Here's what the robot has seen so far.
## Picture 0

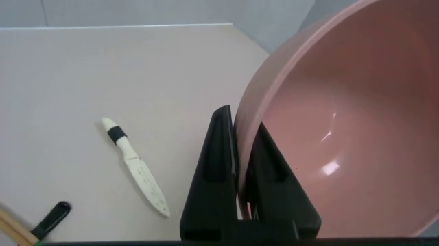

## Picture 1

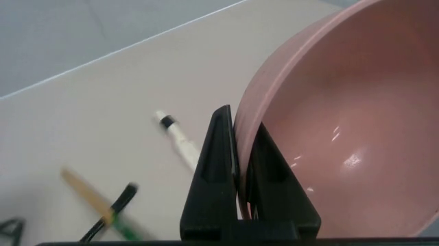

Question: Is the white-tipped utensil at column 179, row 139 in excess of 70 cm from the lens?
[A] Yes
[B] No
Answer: B

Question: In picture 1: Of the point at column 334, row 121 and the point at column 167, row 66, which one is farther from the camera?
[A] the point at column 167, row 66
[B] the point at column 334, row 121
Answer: A

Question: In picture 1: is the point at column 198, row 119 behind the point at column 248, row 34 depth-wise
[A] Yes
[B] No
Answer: B

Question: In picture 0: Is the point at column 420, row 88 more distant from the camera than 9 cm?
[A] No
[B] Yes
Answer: B

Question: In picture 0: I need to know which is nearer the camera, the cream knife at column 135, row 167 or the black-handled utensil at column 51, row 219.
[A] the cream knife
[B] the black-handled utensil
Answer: B

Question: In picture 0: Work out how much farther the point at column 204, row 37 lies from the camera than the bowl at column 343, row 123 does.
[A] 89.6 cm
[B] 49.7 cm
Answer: B

